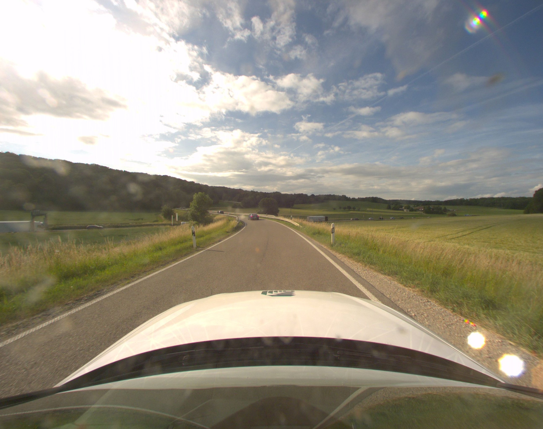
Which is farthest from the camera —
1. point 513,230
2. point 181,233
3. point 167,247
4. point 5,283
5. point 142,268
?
point 513,230

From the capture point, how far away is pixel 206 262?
6.72m

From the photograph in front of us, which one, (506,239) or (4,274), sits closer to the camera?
(4,274)

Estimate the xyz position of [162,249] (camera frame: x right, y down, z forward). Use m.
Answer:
(-5.24, 1.64, 9.46)

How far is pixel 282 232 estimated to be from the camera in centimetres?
1664

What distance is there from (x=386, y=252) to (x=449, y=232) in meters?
38.2

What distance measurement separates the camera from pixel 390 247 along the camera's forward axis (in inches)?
364

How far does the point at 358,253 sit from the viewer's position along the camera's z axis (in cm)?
699

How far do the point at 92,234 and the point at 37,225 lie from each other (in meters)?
27.3

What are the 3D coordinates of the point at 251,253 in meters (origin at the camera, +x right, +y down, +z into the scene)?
(-0.91, 1.53, 7.75)

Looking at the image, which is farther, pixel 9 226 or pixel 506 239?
pixel 9 226

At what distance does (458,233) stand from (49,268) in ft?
146

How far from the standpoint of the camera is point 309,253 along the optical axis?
25.1 ft

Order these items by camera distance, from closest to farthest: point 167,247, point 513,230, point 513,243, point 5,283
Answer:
point 5,283
point 167,247
point 513,243
point 513,230

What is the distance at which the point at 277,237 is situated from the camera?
13.1 m

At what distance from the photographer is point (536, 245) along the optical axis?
17.4 m

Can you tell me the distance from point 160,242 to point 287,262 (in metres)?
7.65

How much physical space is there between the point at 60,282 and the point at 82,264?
1.50 m

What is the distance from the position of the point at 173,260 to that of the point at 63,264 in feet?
8.89

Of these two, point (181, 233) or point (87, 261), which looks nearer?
point (87, 261)

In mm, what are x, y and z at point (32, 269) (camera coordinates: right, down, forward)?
(-5929, 1362, 4952)

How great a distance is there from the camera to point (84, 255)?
6.13 metres

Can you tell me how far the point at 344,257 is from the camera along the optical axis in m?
6.82
